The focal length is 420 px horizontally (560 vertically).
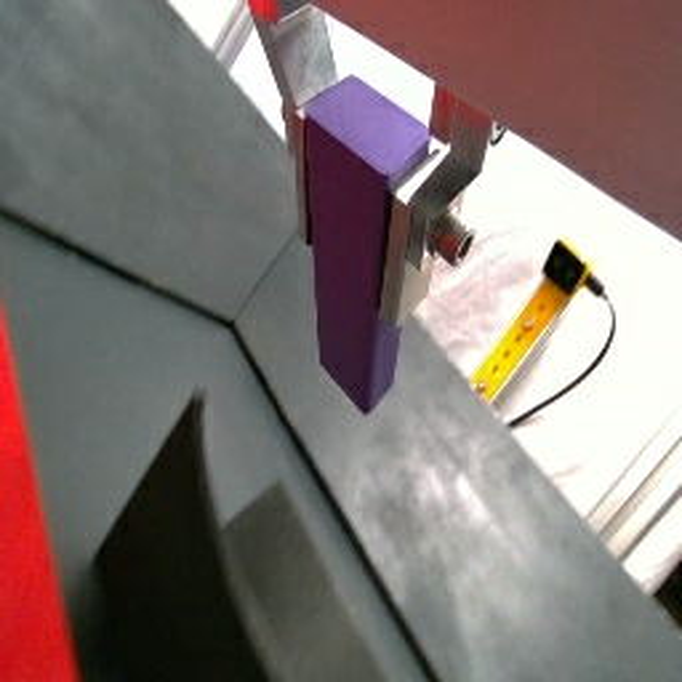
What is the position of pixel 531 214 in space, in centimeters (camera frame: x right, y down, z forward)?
(26.4, -12.9, 55.1)

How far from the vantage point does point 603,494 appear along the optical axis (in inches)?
19.08

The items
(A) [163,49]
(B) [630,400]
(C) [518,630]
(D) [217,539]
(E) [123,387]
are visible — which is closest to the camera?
(D) [217,539]

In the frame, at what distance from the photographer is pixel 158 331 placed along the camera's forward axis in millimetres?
352

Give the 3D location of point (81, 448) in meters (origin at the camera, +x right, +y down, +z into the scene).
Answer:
(-0.129, 0.040, 0.212)

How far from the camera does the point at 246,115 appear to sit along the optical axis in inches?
19.15

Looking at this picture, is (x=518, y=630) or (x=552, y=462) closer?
(x=518, y=630)

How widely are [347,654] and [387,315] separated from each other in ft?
0.508

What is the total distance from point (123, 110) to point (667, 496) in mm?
584

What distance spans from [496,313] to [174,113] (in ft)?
1.431

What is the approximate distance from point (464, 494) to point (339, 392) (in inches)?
5.67

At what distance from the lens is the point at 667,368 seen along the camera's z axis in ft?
1.548

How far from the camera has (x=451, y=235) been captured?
0.106m

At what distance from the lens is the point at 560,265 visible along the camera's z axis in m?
0.480

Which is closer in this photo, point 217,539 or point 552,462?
point 217,539

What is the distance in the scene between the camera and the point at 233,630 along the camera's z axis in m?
0.142

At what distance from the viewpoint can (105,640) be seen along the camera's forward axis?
16.2 centimetres

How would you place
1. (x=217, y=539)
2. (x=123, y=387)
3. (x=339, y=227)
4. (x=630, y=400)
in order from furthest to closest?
1. (x=630, y=400)
2. (x=123, y=387)
3. (x=217, y=539)
4. (x=339, y=227)

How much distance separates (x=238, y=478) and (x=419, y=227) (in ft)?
0.776

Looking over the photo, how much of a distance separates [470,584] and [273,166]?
417mm

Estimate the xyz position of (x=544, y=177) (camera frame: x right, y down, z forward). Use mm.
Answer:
(283, -167, 554)

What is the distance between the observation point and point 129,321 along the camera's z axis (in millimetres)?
326

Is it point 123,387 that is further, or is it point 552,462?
point 552,462
